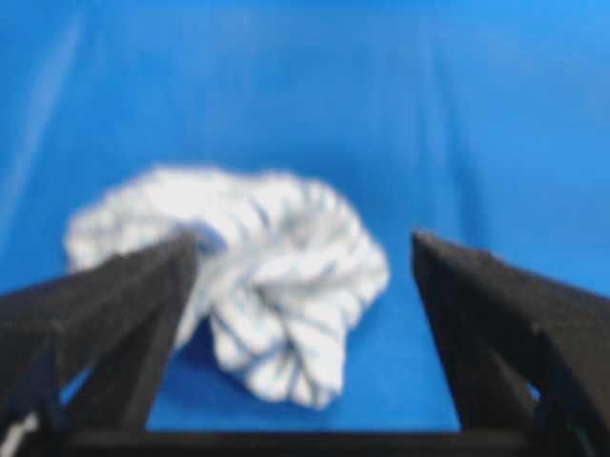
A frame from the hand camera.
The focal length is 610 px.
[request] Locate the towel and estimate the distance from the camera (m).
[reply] [251, 285], 0.285 meters
